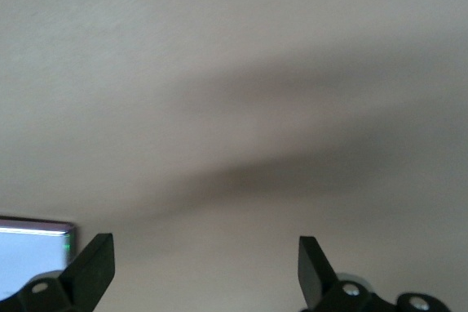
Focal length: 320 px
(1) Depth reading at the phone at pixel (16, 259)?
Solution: 250 mm.
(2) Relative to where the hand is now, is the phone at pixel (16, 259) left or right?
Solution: Left.
